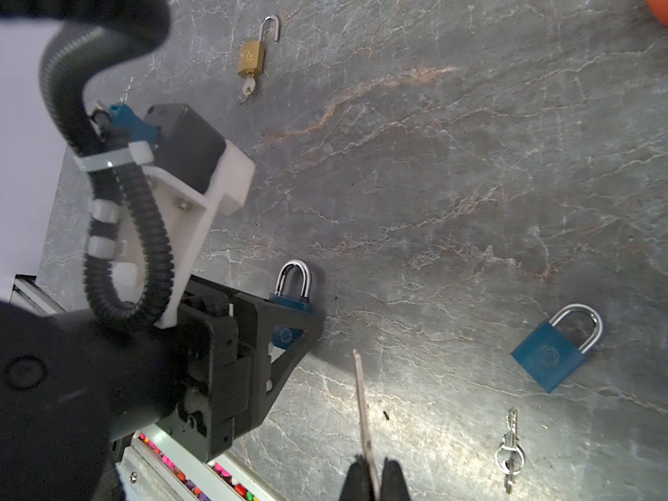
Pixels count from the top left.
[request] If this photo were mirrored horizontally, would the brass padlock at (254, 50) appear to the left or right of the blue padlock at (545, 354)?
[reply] Right.
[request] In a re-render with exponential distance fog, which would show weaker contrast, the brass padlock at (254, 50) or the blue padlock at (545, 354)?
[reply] The brass padlock.
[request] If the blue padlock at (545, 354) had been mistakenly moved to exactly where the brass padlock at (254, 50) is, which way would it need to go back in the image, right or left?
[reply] Right.
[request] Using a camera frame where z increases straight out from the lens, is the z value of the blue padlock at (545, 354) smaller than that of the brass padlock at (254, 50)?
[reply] Yes.
